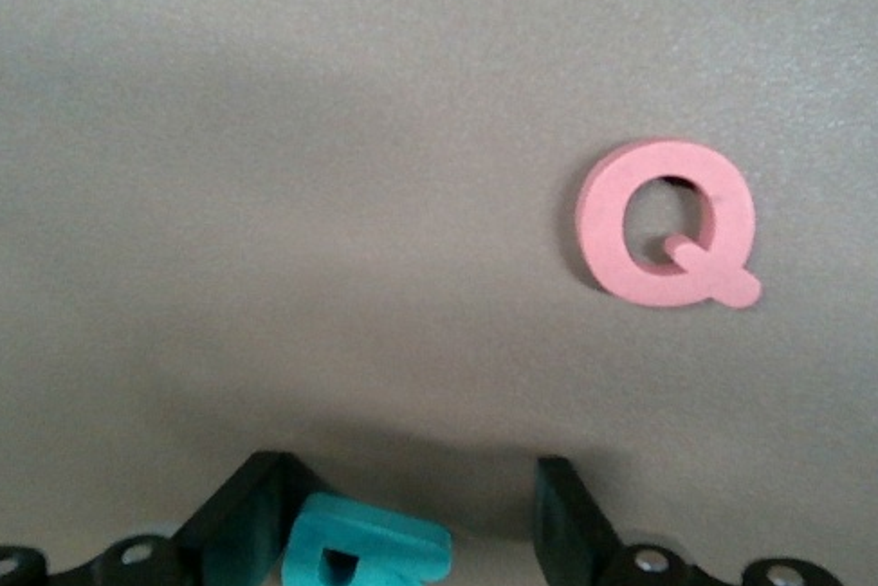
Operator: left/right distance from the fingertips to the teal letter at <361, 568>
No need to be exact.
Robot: left by 1 centimetre
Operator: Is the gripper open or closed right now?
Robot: It's open.
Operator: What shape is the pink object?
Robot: It is shaped like the letter Q, a rounded ring with a short tail.
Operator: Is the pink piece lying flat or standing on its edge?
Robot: The pink piece is lying flat on the surface.
